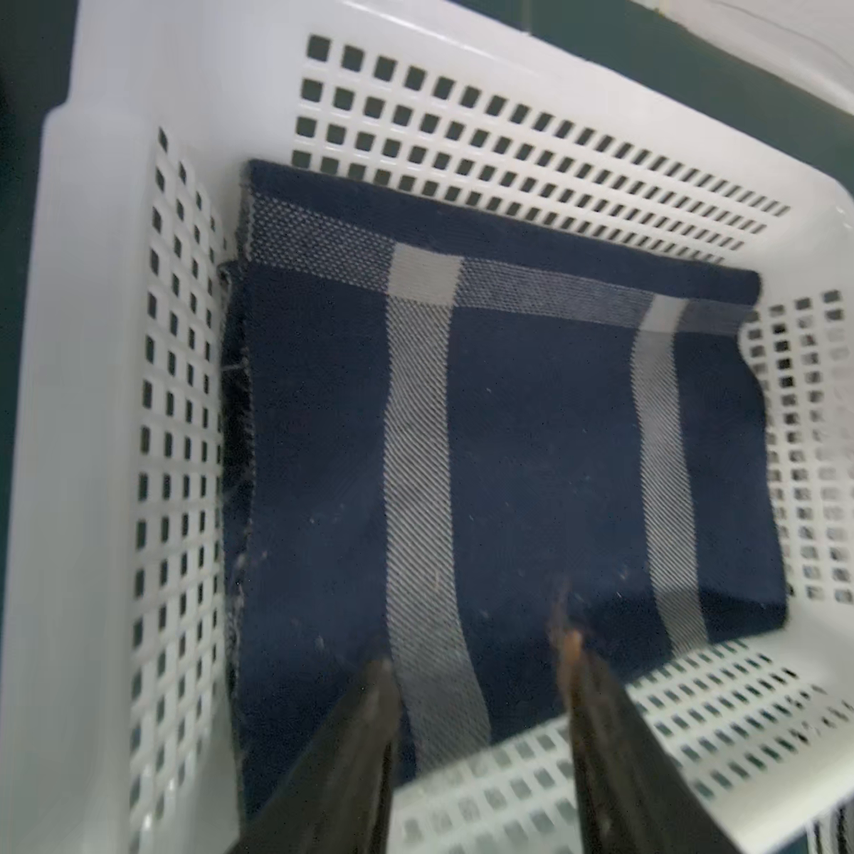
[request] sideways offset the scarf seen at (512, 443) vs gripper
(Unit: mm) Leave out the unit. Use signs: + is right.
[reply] 11
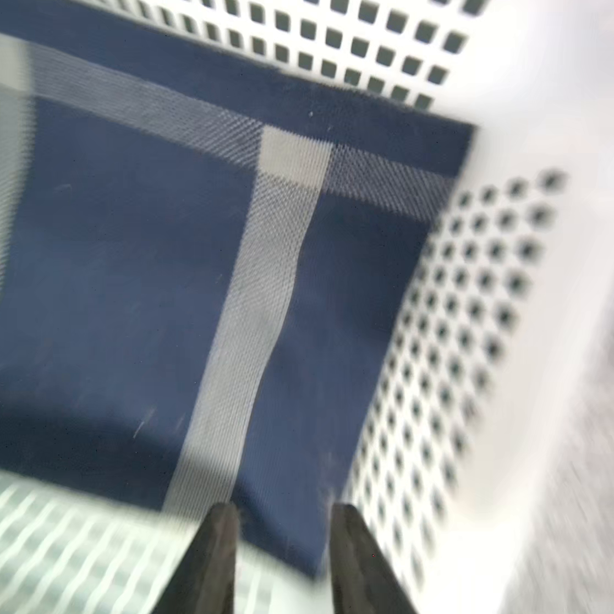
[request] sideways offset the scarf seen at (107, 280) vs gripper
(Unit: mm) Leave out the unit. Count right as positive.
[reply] -86
